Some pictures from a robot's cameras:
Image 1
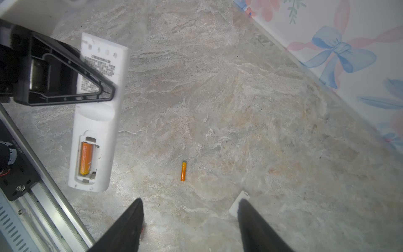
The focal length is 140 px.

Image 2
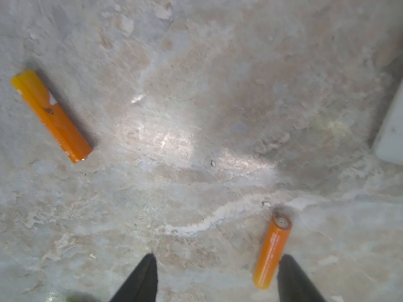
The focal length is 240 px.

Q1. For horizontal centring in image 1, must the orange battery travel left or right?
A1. Right

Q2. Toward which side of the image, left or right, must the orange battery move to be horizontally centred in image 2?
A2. Right

